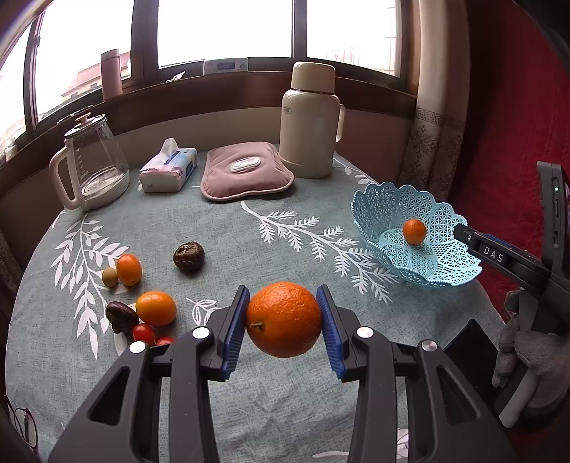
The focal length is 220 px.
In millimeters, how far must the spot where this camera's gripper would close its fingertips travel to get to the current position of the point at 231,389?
112

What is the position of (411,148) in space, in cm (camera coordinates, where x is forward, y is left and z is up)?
(79.0, -56.7, 38.4)

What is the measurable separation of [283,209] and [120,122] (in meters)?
0.538

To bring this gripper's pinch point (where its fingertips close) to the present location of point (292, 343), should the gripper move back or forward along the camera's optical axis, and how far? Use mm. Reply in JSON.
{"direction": "back", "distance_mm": 44}

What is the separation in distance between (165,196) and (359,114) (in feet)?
2.270

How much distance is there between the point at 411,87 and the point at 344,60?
34.6 centimetres

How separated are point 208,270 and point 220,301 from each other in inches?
1.95

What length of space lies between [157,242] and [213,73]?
1.586 feet

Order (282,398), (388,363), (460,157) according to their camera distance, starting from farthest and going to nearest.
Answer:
(460,157)
(282,398)
(388,363)

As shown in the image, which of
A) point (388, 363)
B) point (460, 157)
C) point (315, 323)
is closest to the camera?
point (388, 363)

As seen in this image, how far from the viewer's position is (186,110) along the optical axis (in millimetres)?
493

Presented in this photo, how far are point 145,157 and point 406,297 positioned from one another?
0.695m

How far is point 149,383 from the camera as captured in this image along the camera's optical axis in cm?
5.0

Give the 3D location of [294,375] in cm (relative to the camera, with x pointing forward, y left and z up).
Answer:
(16.7, -1.1, -12.5)

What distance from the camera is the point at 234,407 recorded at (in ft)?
0.456

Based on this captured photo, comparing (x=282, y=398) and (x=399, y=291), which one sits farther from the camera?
(x=399, y=291)

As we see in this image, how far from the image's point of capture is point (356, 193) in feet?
0.977

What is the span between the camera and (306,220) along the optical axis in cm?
33.4

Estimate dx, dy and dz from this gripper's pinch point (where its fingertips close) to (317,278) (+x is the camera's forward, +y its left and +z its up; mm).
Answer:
(124, -42, -16)

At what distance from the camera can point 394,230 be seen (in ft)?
1.064

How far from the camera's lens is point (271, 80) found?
51.9 cm

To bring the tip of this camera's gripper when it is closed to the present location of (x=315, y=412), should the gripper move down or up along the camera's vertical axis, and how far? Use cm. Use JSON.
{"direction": "down", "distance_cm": 11.4}

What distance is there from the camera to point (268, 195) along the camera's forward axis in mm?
379

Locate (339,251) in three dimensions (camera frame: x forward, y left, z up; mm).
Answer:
(289, -77, -22)

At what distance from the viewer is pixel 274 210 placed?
34.6 centimetres

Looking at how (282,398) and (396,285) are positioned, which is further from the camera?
(396,285)

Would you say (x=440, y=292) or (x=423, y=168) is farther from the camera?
(x=423, y=168)
